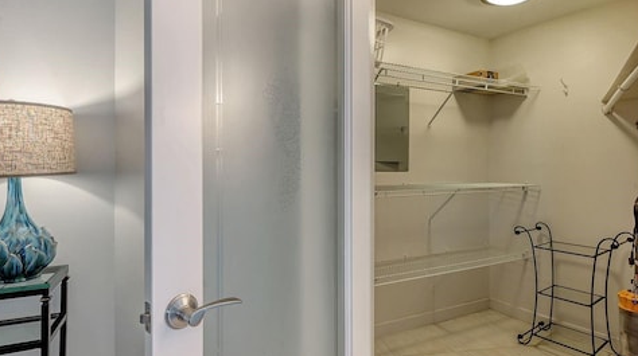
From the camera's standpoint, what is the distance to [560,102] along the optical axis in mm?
2889

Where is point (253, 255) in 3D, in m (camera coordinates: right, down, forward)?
(-0.17, 0.20, 1.04)

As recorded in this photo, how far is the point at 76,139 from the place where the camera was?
185 cm

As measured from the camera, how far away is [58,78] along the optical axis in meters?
1.80

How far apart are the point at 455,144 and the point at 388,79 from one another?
898 millimetres

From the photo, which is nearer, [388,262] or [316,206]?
[316,206]

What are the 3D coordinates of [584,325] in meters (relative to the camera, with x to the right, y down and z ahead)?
(1.77, 0.98, 2.78)

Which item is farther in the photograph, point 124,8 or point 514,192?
point 514,192

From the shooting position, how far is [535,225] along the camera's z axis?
3.05 m

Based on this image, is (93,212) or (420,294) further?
(420,294)

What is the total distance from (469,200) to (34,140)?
285 cm

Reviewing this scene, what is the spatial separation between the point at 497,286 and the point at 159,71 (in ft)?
10.7

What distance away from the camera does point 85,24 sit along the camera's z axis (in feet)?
6.09

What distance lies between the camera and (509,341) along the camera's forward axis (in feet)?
8.97

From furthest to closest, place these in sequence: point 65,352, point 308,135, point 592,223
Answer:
point 592,223 > point 65,352 > point 308,135

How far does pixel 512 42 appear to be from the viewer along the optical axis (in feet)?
10.3

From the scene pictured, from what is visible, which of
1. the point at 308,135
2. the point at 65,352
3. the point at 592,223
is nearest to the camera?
the point at 308,135

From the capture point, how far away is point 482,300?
330cm

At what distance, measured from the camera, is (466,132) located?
3.20 m

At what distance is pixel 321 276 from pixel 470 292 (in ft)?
7.82

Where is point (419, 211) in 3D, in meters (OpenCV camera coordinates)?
(0.72, 0.24, 2.93)

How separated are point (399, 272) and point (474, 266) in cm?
50

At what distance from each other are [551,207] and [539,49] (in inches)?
46.0
